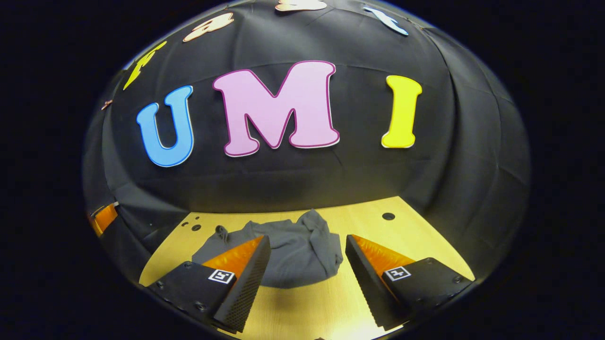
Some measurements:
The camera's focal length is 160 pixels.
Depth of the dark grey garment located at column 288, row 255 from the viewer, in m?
0.39m
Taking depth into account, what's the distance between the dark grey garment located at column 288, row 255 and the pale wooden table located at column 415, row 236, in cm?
42cm
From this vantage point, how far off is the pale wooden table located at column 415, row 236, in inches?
14in
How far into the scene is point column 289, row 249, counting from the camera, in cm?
42cm
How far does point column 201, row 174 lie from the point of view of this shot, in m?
0.47m
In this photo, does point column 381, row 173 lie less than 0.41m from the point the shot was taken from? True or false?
false
